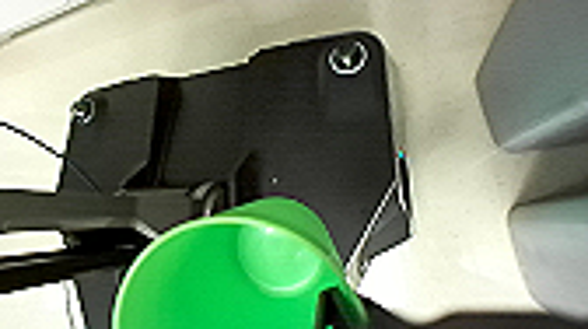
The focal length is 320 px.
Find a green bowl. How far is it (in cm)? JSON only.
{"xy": [236, 271], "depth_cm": 18.2}
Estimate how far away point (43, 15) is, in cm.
98.2
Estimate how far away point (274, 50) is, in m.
0.530
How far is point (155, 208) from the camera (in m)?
0.356
